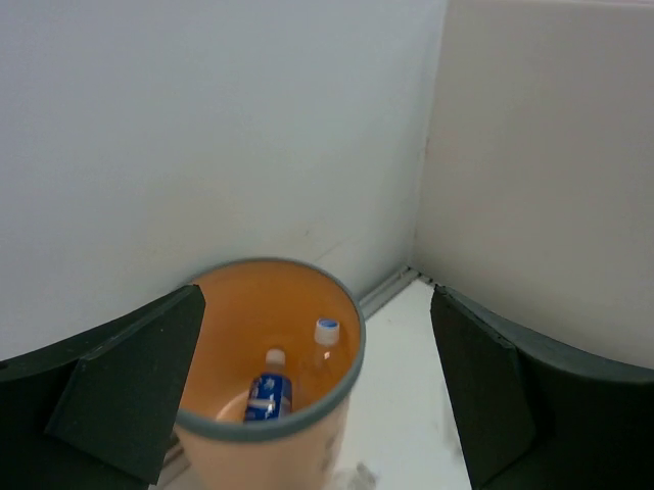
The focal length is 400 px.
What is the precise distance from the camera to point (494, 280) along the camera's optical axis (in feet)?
2.769

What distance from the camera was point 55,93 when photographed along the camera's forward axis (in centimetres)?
32.9

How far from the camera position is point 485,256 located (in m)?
0.835

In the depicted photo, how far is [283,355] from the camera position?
0.614 m

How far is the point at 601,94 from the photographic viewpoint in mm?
585

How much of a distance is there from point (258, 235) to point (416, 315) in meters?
0.395

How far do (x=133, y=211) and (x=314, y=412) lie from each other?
0.902 feet

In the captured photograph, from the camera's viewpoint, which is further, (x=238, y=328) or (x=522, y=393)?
(x=238, y=328)

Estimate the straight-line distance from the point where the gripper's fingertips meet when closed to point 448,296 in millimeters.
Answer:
49

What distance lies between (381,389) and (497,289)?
1.175 feet

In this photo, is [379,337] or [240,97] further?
[379,337]

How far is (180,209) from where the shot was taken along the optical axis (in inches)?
18.12

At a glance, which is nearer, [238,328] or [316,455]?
[316,455]

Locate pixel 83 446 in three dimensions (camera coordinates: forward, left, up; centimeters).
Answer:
(8.0, 5.0, -4.1)

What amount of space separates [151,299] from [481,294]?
68.1 cm

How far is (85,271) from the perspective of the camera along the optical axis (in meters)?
0.407

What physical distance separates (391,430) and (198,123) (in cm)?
50.7

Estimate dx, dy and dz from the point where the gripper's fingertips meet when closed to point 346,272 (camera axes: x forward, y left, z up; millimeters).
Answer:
(633, -38, -34)

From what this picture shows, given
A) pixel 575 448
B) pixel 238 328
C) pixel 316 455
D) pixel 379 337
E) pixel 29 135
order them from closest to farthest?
pixel 575 448
pixel 29 135
pixel 316 455
pixel 238 328
pixel 379 337

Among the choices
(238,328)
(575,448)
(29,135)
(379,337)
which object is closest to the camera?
(575,448)

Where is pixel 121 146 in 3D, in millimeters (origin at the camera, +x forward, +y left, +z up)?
(384, 202, 95)

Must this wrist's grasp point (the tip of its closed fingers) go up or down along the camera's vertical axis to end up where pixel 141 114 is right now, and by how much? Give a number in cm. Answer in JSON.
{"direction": "up", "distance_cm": 14.5}

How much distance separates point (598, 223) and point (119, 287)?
0.722m

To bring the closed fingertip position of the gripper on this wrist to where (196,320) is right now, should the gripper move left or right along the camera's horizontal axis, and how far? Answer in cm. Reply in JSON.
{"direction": "left", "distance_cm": 4.3}

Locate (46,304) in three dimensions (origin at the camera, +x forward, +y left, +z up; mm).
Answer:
(392, 281, -59)

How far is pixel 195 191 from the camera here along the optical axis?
46.5 centimetres

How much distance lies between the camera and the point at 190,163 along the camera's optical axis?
447mm
